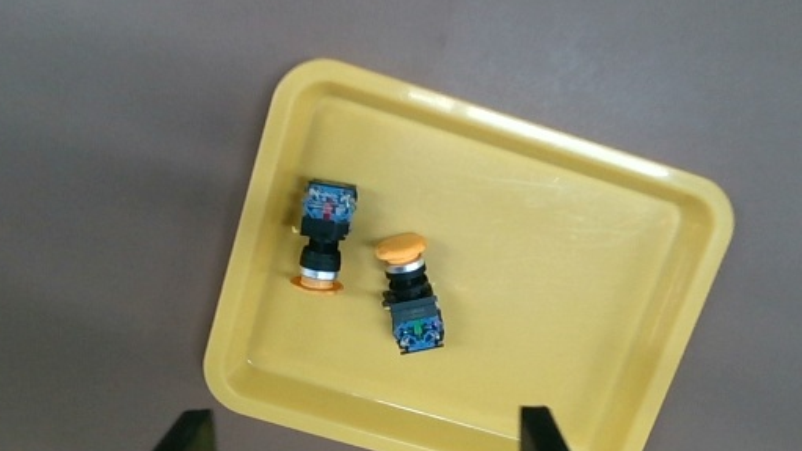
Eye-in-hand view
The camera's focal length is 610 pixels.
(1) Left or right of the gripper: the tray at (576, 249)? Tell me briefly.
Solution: Confirmed: right.
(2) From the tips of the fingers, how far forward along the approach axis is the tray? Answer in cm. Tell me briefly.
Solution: 29.0 cm ahead.
